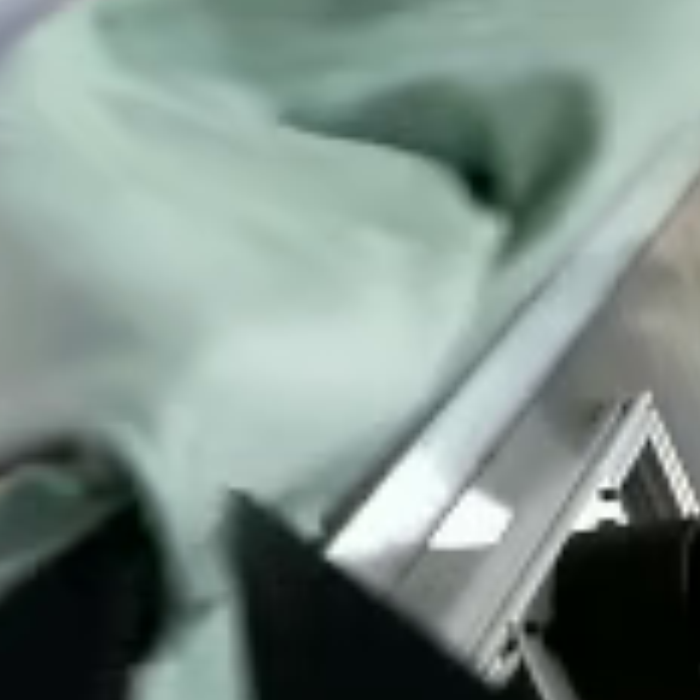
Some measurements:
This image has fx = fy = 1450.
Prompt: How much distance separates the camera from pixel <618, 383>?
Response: Approx. 930 mm.

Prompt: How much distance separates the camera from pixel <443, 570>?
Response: Approx. 723 mm.

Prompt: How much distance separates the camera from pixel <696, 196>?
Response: Approx. 1105 mm.

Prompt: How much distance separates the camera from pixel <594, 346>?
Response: Approx. 914 mm.

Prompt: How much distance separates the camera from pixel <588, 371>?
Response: Approx. 898 mm.

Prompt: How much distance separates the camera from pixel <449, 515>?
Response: Approx. 737 mm.

